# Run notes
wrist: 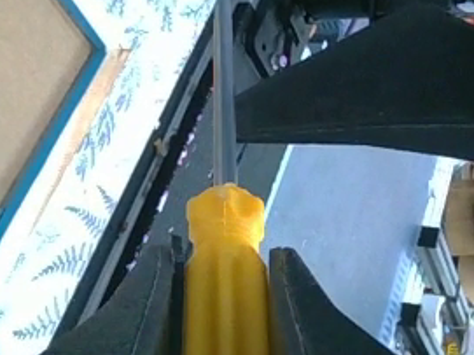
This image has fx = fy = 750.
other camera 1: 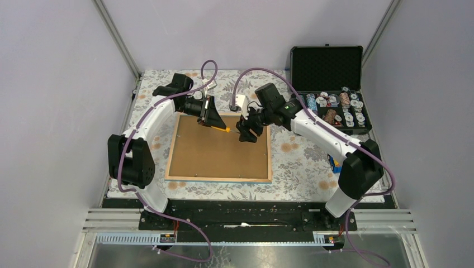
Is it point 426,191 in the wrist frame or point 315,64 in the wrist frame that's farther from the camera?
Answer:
point 426,191 in the wrist frame
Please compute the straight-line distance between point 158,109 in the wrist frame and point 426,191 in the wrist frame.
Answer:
604 millimeters
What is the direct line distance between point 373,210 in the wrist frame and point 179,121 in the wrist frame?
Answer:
383 millimeters
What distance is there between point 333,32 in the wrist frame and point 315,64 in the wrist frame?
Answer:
462 millimeters
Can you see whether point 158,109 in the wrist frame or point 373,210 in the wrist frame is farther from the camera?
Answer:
point 373,210 in the wrist frame
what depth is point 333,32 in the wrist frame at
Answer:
665 millimeters
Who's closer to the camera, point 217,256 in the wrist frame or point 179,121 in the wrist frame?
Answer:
point 217,256 in the wrist frame
